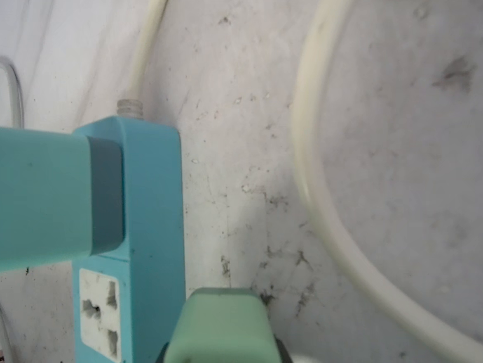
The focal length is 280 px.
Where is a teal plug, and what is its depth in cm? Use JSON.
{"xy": [39, 183], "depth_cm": 8.9}
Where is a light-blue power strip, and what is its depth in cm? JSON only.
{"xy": [130, 287], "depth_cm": 11.2}
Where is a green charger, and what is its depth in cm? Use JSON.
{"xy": [223, 362], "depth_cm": 5.9}
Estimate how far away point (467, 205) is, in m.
0.072
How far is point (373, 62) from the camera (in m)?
0.085
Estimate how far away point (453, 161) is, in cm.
7.4
